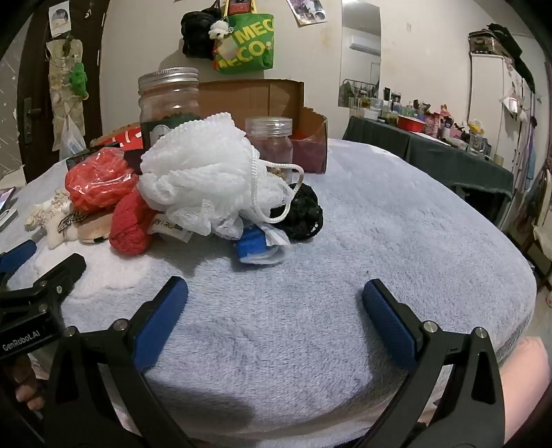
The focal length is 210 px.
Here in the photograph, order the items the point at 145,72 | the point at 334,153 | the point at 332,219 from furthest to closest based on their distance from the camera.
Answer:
1. the point at 145,72
2. the point at 334,153
3. the point at 332,219

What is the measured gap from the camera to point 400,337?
63 millimetres

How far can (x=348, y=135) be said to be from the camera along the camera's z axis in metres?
1.254

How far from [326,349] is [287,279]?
0.046 m

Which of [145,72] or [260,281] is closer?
[260,281]

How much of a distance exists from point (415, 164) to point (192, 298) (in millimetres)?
912

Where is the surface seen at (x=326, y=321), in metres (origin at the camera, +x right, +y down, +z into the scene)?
(0.025, 0.049, 0.091)

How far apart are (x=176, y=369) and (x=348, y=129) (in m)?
1.466

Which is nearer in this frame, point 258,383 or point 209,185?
point 258,383

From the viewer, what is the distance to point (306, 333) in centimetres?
8.6

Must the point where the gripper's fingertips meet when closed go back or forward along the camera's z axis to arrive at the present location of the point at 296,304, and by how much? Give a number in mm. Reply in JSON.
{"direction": "back", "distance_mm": 29}

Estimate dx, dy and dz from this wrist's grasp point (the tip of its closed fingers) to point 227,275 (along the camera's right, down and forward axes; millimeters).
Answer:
(-28, -5, -13)

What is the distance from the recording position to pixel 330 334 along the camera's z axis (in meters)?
0.085

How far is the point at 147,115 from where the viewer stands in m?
0.137

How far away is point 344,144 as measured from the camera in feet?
1.487

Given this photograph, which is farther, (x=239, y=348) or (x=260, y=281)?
(x=260, y=281)

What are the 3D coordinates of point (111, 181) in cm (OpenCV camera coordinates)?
(-13.5, -3.2, 13.7)

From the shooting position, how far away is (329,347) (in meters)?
0.079

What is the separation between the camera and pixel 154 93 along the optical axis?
0.417 ft

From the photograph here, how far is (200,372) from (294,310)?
0.174ft

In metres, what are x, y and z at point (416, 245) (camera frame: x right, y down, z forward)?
(0.113, 0.020, 0.142)

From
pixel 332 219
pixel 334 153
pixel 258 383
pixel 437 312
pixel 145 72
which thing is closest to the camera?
pixel 258 383

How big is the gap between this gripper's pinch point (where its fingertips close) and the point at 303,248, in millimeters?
27

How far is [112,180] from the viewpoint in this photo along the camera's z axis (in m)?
0.138

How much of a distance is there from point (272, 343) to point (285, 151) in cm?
14.3

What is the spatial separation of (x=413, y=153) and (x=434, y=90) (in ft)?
3.523

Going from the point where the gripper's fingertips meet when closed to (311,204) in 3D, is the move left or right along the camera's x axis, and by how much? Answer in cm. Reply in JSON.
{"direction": "right", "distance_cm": 2.4}
